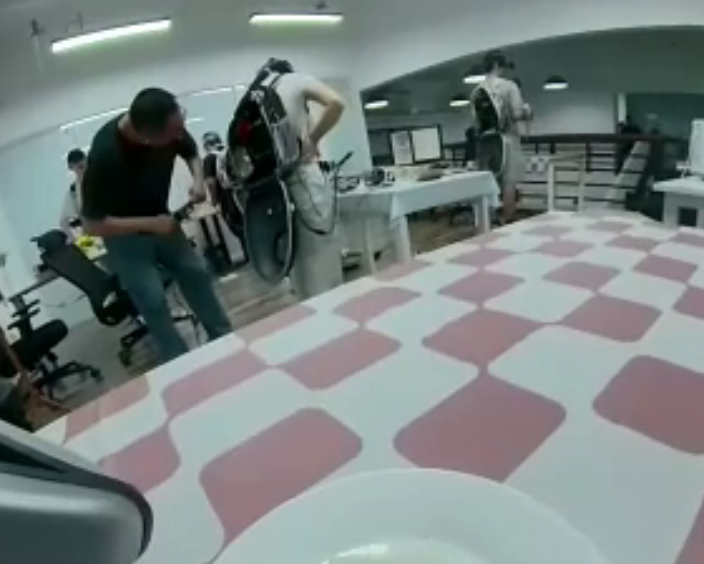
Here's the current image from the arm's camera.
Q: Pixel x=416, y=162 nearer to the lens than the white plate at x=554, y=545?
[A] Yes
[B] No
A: [B]
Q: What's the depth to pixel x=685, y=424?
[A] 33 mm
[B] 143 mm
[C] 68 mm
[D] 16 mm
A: [B]
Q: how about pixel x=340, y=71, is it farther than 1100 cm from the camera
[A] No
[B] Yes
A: [A]
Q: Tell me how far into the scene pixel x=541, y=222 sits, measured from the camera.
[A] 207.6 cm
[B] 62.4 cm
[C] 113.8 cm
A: [B]
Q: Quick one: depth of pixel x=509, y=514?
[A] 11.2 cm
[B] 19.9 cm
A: [A]
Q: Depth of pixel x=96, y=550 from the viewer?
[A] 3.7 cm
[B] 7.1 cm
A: [B]
